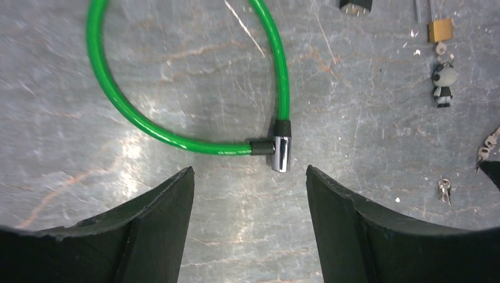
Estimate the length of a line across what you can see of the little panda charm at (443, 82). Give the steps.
True span ≈ 5.7 cm
Endpoints: (438, 107), (447, 63)
Span in the image = sqrt((447 - 438)^2 + (107 - 63)^2) = 45 px
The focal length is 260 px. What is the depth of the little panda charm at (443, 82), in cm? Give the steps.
Distance = focal length * true span / span in the image = 260 * 5.7 / 45 = 32.9 cm
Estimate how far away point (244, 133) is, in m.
0.291
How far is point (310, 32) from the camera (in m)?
0.291
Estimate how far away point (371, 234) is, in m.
0.070
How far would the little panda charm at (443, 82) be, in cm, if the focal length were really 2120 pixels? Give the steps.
Distance = focal length * true span / span in the image = 2120 * 5.7 / 45 = 268.5 cm
